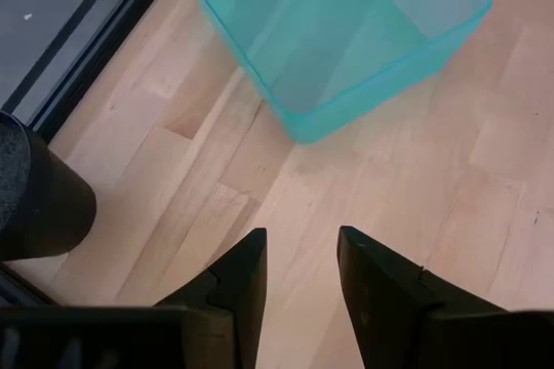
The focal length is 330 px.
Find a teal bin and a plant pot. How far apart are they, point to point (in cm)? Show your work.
Teal bin: pixel (331, 54), depth: about 33.4 cm
Plant pot: pixel (42, 224), depth: about 24.6 cm
Offset across the image: about 28.4 cm
Depth offset = 33.4 - 24.6 = 8.8 cm
Distance = sqrt(offset across the image^2 + depth offset^2) = sqrt(28.4^2 + 8.8^2) = 29.7 cm
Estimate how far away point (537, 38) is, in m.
0.30
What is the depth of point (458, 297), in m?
0.06
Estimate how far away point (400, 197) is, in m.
0.28
